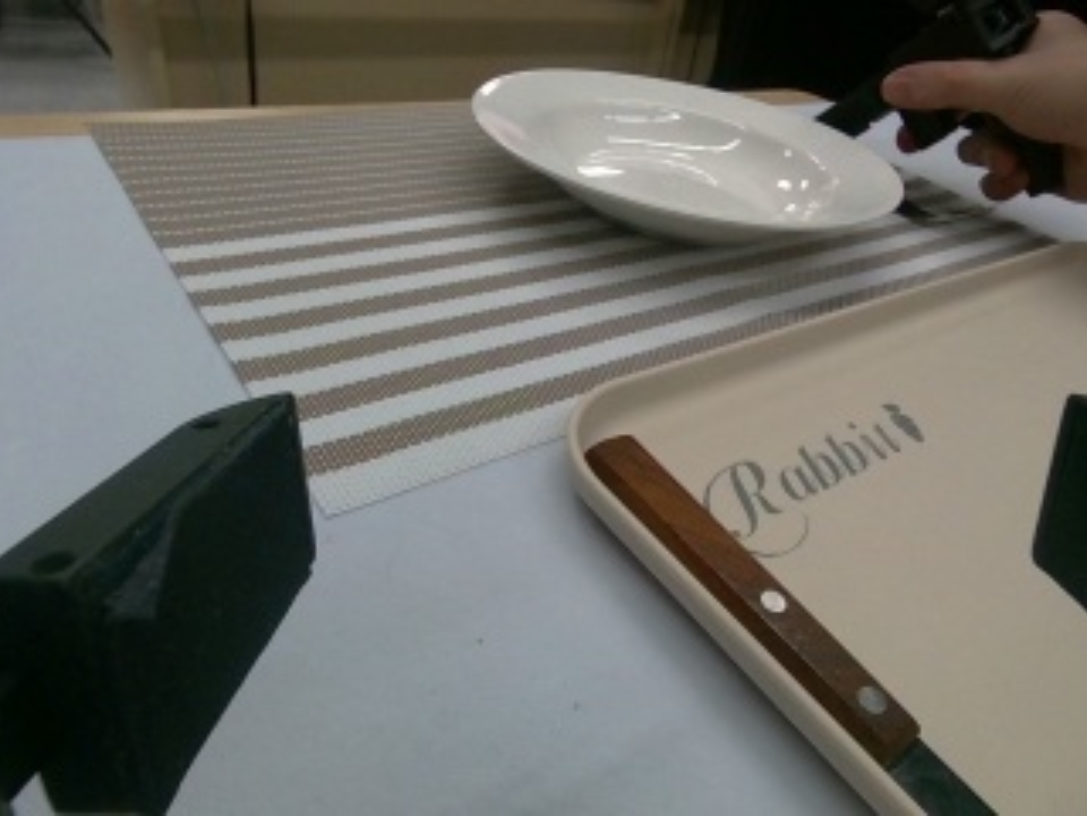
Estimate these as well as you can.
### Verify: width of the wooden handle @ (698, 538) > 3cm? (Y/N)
N

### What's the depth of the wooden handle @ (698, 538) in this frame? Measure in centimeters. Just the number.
17.3

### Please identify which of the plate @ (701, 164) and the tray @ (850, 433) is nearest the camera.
tray

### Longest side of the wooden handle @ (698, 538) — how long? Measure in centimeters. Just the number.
9.7

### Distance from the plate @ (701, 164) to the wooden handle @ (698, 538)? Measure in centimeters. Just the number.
30.3

